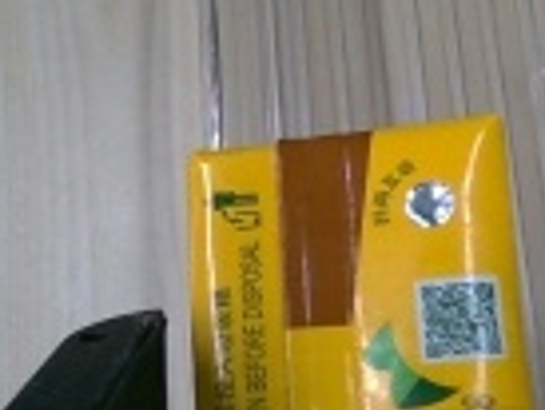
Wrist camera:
Which one's nearer, pixel 260,25 or pixel 224,340? Reply in plain English.
Answer:
Pixel 224,340 is closest.
If I drew a straight line from pixel 264,137 to pixel 1,260, how long would it be? Reply in plain English.
Answer:
It comes to 0.078 m.
Which is farther out, pixel 1,260 or pixel 543,364? Reply in plain English.
Answer:
I'd go with pixel 1,260.
What's the camera's distance to pixel 264,137? Reply in plain English.
Answer:
I'd estimate 0.238 m.
Along the viewing direction, how far away is pixel 65,232? Reply in plain English.
Answer:
Roughly 0.237 m from the viewpoint.
how far between pixel 65,232 and pixel 543,364
Reply in plain English.
Answer:
roughly 0.129 m
Could you estimate how far pixel 57,220 is from the camera? Reply in plain English.
Answer:
That's 0.238 m.
